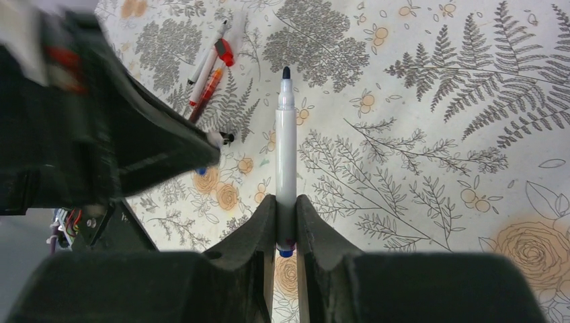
A straight line from point (520, 156) to the white-barrelled pen @ (286, 140) would be 163 millimeters long.
Depth-wise, point (417, 101) exceeds point (109, 86) by 79 millimeters.
The picture puts the white-barrelled pen @ (286, 140) at a depth of 126 millimeters.
The z-distance from the camera to point (462, 53) is 214 millimeters.
